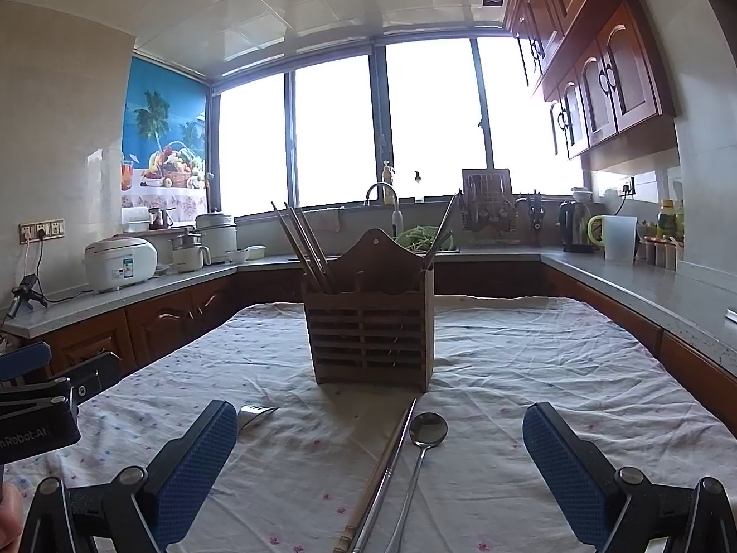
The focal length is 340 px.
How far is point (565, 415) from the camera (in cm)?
29.0
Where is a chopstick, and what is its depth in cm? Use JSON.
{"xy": [365, 528], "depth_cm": 19.1}
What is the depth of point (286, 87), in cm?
209.8
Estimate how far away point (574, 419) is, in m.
0.280
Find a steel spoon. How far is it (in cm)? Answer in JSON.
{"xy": [427, 430], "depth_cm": 28.9}
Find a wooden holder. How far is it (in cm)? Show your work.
Location: (365, 337)
Endpoints: (368, 231), (368, 382)
Size in pixels = 382 - 231 = 151 px
Physical size ≈ 19.0 cm
Depth = focal length × physical size / size in pixels = 340 × 19.0 / 151 = 42.8 cm
